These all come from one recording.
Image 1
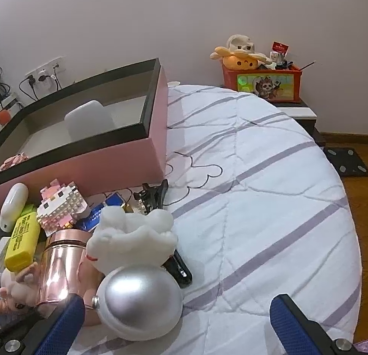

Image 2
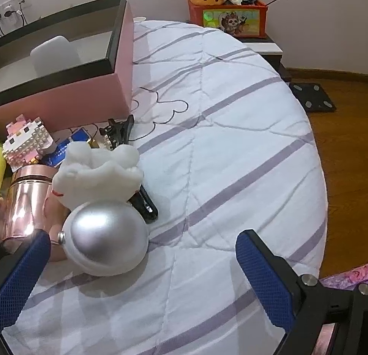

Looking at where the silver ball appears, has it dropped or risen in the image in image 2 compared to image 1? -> Risen.
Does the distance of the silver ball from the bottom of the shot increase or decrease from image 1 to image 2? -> Increase.
